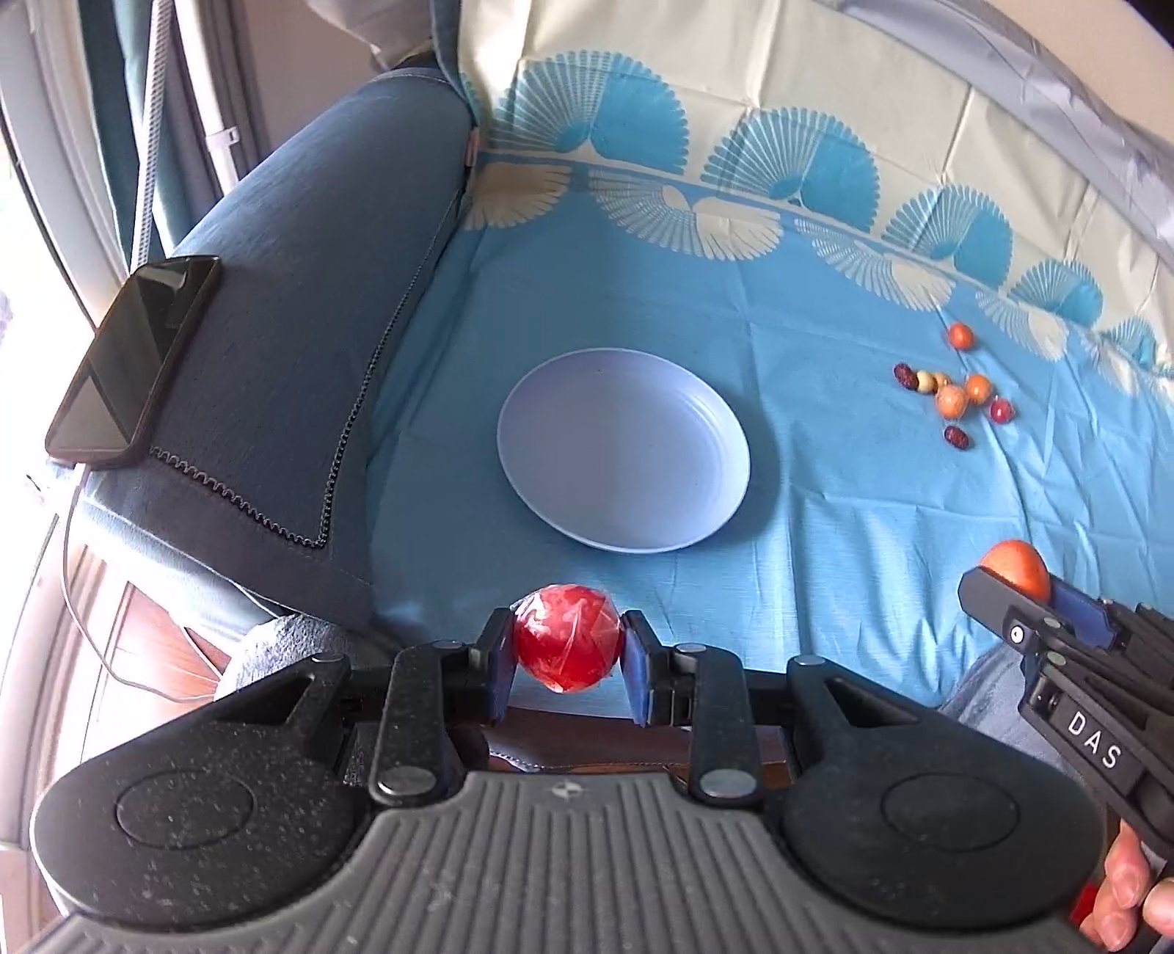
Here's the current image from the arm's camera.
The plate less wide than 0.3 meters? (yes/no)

yes

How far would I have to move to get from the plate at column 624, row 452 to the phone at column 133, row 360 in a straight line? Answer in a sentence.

The direct distance between the plate and the phone works out to 0.353 meters.

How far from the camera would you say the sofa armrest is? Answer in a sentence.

From the lens, the sofa armrest is about 0.310 meters away.

